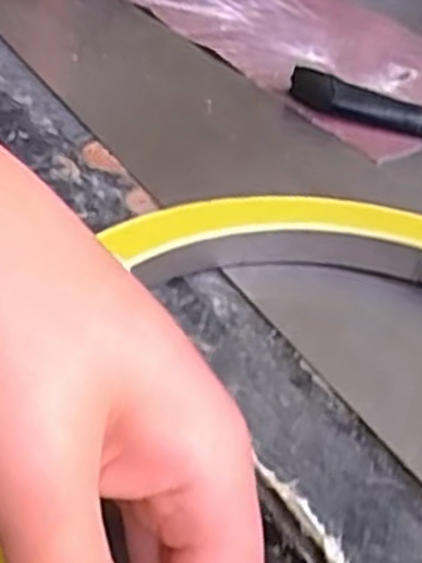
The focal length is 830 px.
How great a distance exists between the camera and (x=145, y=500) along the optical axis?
0.165 metres

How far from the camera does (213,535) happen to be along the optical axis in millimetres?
164

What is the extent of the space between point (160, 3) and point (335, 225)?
0.228m

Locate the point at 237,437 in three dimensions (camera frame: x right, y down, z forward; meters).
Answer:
(0.005, 0.032, 0.169)

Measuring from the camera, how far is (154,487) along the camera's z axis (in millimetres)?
162

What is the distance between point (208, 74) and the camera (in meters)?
0.429

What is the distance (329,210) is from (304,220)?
11mm

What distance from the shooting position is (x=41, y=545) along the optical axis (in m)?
0.148

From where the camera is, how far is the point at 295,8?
0.506 m

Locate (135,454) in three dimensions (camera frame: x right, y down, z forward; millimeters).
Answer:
(-15, 34, 160)

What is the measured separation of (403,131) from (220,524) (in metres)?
0.276

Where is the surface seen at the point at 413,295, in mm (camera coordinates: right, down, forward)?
(74, 6, 311)

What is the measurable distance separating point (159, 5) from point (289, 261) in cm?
22.7

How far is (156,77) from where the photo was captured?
412 millimetres

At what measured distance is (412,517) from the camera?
227 mm

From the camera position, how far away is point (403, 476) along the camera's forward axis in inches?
9.40
